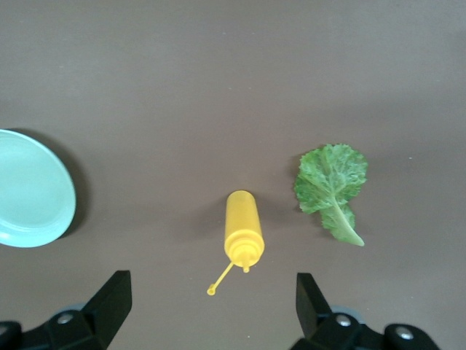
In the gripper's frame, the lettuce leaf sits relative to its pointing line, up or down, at twenty-four millimetres up.
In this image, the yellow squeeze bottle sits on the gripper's right.
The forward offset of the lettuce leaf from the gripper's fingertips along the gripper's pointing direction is two hundred seventy-eight millimetres.
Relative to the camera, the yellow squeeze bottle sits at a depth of three hundred twenty-eight millimetres.
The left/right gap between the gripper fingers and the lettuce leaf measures one hundred sixty-three millimetres to the right.
